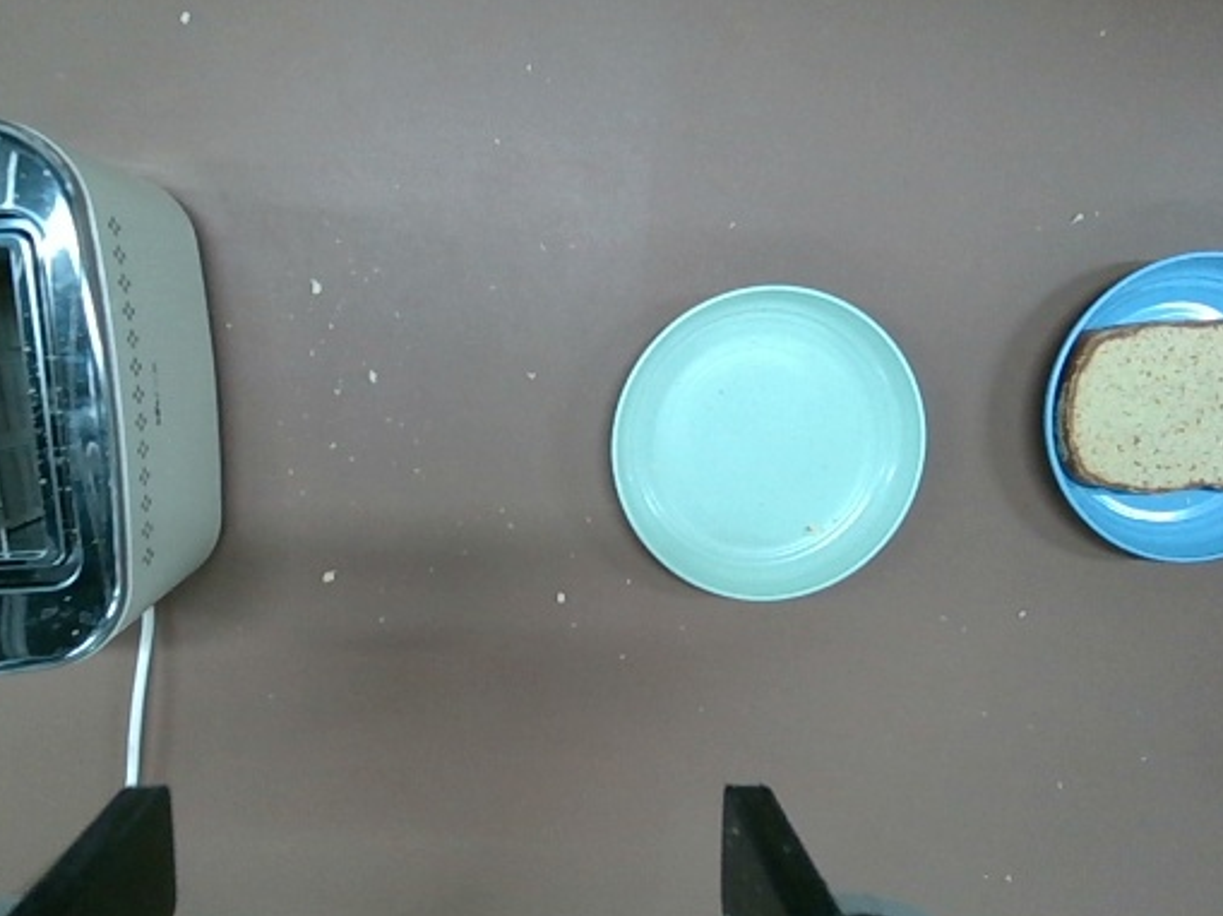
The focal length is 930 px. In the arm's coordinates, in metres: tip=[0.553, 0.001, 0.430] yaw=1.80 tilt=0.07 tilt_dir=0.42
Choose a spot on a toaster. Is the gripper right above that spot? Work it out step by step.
Toaster: pixel (39, 272)
Going straight down, the gripper lands at: (485, 443)
Gap right in the image ≈ -0.188 m
Gap up in the image ≈ 0.105 m
Image right, in the arm's axes = (cos(yaw), sin(yaw)) = (cos(1.80), sin(1.80)) = (-0.227, 0.974)
Image up, in the arm's axes = (-sin(yaw), cos(yaw)) = (-0.974, -0.227)
Move = gap right · image right + gap up · image up = -0.188 · (-0.227, 0.974) + 0.105 · (-0.974, -0.227) = (-0.060, -0.207) m
Goal = tip + move = (0.553, 0.001) + (-0.060, -0.207) = (0.493, -0.206) m
Length of the move = √((-0.060)² + (-0.207)²) = 0.216 m
Lined up (within 0.02 m)? 0.216 ≥ 0.02, so no
